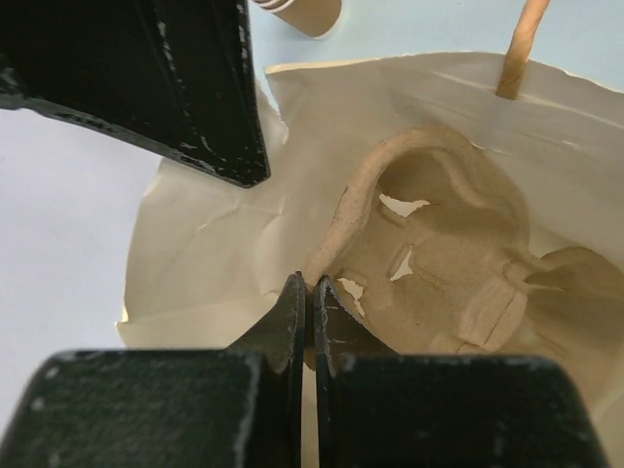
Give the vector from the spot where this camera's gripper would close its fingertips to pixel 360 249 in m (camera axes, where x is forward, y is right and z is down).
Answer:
(0.032, 0.023, -0.012)

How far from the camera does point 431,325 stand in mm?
188

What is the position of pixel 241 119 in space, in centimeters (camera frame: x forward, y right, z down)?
(13.2, -2.6, -4.1)

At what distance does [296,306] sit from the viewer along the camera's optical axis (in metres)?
0.106

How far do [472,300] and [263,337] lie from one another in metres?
0.132

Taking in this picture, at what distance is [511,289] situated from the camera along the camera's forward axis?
0.186 metres

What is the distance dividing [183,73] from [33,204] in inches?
21.37

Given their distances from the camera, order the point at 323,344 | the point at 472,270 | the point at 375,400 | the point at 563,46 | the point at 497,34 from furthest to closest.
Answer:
the point at 497,34, the point at 563,46, the point at 472,270, the point at 323,344, the point at 375,400

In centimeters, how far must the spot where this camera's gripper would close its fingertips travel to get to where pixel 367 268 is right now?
4.5

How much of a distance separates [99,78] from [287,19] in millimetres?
439

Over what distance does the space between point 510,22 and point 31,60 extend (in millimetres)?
419

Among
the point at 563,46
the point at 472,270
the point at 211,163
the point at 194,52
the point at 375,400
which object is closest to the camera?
the point at 375,400

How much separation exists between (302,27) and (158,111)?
1.462 feet

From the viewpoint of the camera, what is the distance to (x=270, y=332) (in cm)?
8.8

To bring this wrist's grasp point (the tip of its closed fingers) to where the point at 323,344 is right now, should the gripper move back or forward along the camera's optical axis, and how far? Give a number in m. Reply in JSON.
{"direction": "back", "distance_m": 0.068}

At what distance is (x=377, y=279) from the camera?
0.620ft

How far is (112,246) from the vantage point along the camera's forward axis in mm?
623

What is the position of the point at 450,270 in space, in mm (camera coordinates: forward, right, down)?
(188, 67, 17)

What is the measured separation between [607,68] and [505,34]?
98 millimetres

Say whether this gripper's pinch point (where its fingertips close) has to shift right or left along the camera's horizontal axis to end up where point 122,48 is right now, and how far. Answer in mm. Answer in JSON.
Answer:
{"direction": "left", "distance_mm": 50}

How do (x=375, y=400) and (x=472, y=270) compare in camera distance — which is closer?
(x=375, y=400)

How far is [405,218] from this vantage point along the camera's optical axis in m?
0.185

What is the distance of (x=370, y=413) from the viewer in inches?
1.25

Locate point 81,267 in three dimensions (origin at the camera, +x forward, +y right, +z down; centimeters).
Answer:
(59.7, -37.0, 4.8)

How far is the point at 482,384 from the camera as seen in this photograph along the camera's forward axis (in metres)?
0.033

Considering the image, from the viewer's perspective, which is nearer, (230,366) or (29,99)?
(230,366)

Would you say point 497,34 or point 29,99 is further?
point 497,34
